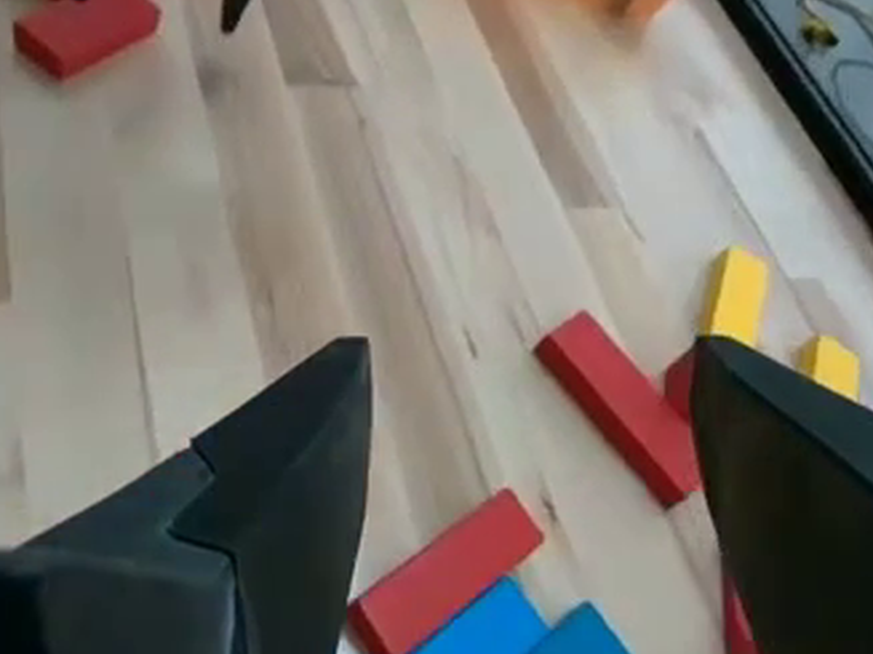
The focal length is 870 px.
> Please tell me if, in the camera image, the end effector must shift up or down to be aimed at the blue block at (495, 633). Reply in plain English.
Per the wrist feed, pointing the jaws at the blue block at (495, 633) needs a move down.
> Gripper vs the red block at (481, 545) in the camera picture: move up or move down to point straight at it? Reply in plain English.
In this camera frame, the fingers aim at the red block at (481, 545) once they move down.
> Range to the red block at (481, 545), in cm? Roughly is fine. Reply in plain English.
Along the camera's viewing axis, the red block at (481, 545) is 31 cm out.
